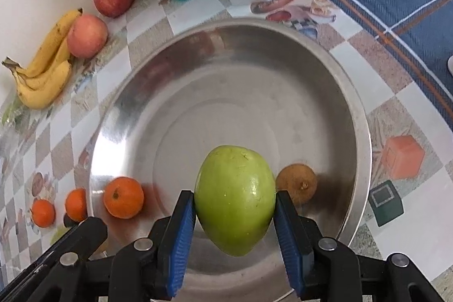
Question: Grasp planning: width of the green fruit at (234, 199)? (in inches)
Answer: Around 1.5 in.

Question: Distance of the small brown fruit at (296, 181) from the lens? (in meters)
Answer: Around 0.140 m.

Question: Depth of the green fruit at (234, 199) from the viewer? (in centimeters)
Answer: Around 10.2 cm.

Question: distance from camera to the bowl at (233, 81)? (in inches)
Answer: Around 8.3 in.

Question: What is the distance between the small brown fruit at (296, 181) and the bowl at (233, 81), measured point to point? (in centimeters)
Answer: Around 10.7 cm.

